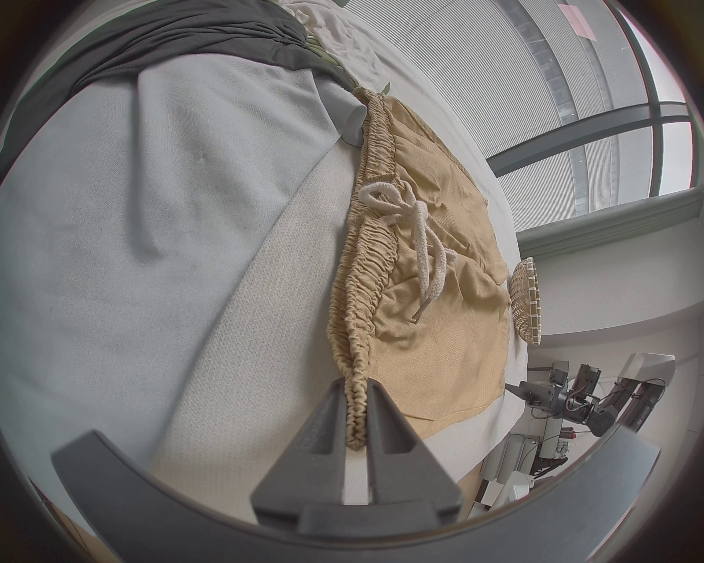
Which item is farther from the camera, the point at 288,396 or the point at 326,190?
the point at 326,190

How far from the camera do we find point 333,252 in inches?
5.02

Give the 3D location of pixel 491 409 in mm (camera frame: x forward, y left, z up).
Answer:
(278, -278, -253)

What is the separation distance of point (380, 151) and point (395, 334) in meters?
0.156

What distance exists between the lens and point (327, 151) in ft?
0.439

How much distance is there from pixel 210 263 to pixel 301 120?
12.0 centimetres

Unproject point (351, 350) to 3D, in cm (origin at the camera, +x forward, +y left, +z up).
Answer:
(8.6, 0.0, -3.2)

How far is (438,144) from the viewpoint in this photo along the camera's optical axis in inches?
10.55

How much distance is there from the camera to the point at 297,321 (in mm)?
104

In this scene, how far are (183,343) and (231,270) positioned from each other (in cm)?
4.1

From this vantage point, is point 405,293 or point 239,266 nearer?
point 239,266

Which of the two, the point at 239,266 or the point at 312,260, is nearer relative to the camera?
the point at 239,266

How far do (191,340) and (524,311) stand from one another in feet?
2.063

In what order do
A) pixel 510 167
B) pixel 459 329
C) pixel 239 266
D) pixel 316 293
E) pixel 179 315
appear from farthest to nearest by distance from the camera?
1. pixel 510 167
2. pixel 459 329
3. pixel 316 293
4. pixel 239 266
5. pixel 179 315

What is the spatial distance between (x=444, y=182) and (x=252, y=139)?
0.214 m

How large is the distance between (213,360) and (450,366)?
0.208 metres

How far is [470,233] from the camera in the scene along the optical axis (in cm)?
23.6

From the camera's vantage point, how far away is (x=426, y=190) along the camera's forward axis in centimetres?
17.9

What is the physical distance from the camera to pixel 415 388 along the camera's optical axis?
14.0cm

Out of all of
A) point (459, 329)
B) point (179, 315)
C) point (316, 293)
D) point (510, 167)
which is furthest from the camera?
point (510, 167)

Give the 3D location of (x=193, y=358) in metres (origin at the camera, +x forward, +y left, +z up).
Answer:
(0.066, 0.070, -0.034)

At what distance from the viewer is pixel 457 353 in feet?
0.627

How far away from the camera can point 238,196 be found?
0.276 ft
